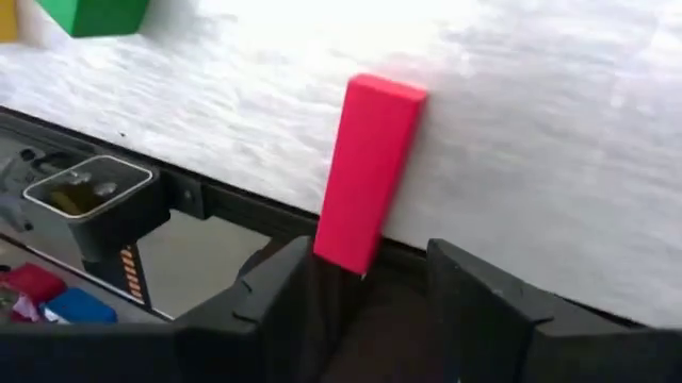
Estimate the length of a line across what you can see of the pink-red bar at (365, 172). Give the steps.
Physical size: about 2.6 cm
Edges: (331, 162), (398, 183)
Size in pixels = sqrt((398 - 331)^2 + (183 - 162)^2) = 70 px
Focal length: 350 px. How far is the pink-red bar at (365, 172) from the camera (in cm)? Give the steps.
Distance = focal length * physical size / size in pixels = 350 * 2.6 / 70 = 13.0 cm
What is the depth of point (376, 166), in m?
0.123
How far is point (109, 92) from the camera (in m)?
0.189
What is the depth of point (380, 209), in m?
0.130
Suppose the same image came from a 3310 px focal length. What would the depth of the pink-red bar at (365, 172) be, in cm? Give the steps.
Distance = focal length * physical size / size in pixels = 3310 * 2.6 / 70 = 122.9 cm
